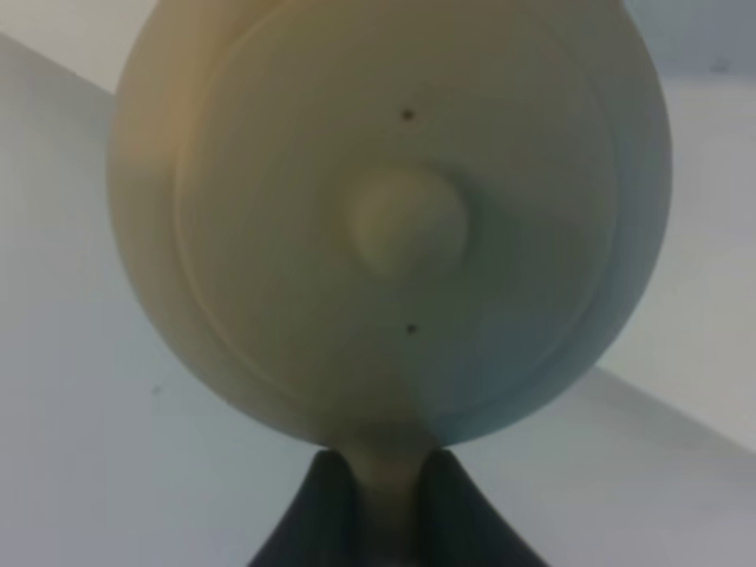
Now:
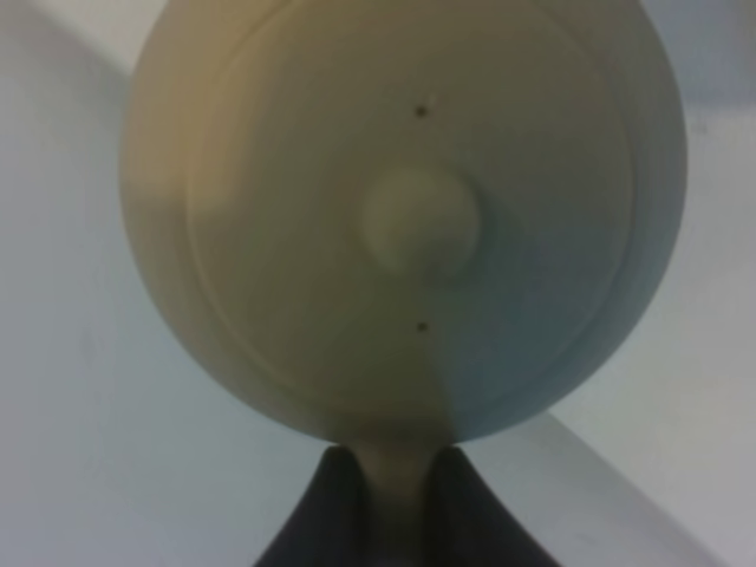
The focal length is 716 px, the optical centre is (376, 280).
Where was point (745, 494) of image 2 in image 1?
out of view
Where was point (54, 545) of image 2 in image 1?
out of view
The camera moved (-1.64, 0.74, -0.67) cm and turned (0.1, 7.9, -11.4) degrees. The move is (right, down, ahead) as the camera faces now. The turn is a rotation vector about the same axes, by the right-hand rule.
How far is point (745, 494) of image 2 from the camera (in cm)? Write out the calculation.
Same point in image 1: out of view, so can't triangulate
Depth by eye ≈ 28.2 cm
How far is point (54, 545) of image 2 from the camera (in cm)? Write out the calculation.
Same point in image 1: out of view, so can't triangulate
Depth by eye ≈ 31.8 cm
